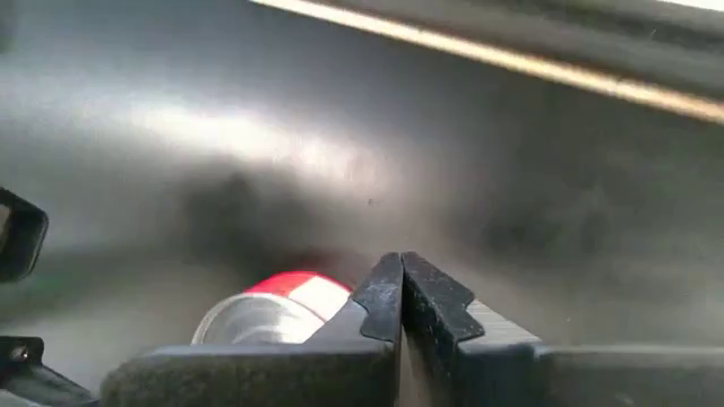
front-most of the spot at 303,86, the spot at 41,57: spot at 303,86
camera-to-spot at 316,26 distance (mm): 171
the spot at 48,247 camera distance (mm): 252
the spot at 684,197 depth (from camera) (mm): 126
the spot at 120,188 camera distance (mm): 234
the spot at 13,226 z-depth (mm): 144
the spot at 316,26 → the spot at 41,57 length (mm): 210
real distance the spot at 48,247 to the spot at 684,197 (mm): 355
